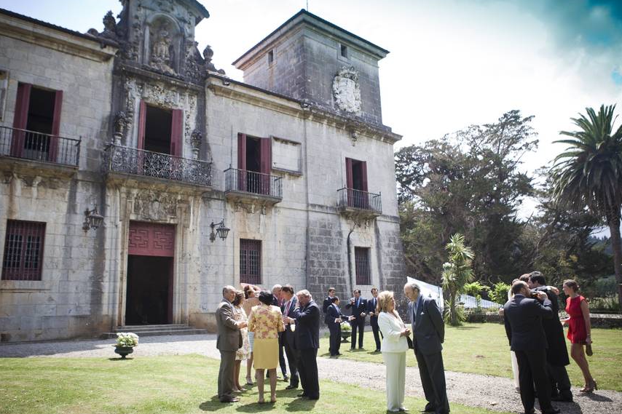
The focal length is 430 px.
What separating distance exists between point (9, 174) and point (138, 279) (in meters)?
8.54

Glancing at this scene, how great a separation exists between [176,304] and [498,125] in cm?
2743

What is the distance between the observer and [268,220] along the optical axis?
684 inches

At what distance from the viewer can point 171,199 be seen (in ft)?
49.3

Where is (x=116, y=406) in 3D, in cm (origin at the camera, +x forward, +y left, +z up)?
(543, 246, -253)

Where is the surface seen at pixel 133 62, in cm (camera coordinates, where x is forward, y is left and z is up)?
(1523, 634, 518)

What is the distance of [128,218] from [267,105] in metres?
7.70

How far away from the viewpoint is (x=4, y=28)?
1283 centimetres

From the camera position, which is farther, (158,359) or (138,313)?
(138,313)

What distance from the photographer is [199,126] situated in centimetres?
1636

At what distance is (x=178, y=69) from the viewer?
16.3 m

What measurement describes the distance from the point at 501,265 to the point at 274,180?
20078 millimetres

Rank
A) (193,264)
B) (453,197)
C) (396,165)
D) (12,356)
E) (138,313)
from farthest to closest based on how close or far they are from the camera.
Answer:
1. (396,165)
2. (453,197)
3. (138,313)
4. (193,264)
5. (12,356)

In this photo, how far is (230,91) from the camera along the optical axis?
56.7ft

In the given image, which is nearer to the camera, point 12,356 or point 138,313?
point 12,356

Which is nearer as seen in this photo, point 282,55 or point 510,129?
point 282,55

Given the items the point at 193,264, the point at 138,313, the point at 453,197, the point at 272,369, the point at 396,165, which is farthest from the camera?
the point at 396,165

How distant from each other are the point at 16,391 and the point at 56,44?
11875 millimetres

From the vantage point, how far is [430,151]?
1350 inches

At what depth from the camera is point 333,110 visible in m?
20.6

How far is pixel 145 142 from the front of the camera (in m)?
18.9

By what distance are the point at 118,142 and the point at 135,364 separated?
27.9 ft

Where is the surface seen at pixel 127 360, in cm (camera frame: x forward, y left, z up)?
(888, 382, -319)
